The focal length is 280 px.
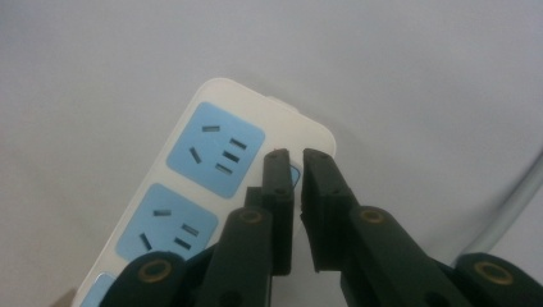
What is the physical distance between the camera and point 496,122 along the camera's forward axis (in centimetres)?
15.3

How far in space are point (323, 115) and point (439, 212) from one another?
3.17 inches

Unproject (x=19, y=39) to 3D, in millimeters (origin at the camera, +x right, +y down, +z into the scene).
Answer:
(-151, -69, 167)

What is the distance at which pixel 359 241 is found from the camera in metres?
0.06

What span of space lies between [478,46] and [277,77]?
0.12 meters

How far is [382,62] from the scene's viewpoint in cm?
16.0

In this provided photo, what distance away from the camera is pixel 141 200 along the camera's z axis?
121 millimetres

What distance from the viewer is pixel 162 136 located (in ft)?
0.51

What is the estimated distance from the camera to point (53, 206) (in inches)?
5.92

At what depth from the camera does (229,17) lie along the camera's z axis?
0.17m

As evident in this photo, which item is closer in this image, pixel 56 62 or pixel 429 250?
pixel 429 250

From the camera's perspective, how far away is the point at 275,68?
0.528 feet

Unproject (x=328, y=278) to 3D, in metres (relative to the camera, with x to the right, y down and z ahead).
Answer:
(0.029, 0.064, 0.141)

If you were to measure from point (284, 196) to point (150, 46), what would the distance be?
138mm

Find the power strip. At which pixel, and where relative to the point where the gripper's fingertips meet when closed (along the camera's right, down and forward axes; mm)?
[211, 154], offset (-35, -6, 12)

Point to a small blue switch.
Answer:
(295, 174)

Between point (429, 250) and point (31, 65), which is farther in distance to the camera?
point (31, 65)

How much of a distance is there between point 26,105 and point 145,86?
0.07 meters

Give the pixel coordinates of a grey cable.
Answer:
[512, 205]
